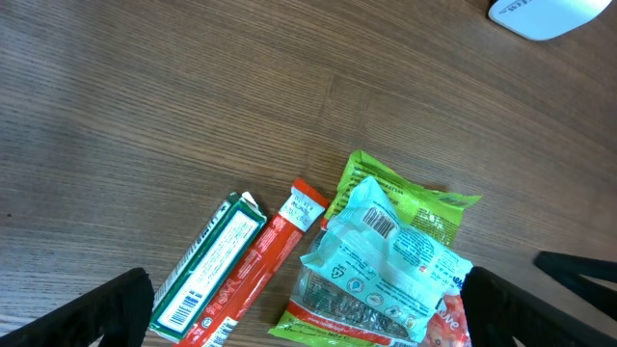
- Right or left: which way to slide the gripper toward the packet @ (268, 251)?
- left
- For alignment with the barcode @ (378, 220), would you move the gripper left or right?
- right
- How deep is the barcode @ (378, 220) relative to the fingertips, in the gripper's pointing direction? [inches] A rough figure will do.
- 5 inches
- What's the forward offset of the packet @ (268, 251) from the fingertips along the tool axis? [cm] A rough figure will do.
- 12 centimeters
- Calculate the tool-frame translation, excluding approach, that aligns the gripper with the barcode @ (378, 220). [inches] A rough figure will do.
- 2 inches to the right; 2 inches down
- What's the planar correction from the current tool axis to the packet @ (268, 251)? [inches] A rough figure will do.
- 1 inch to the left; 3 inches down
